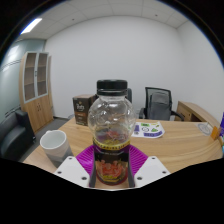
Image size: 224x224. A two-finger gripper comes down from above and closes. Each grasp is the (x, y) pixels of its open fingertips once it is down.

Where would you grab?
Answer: [[154, 125], [164, 127]]

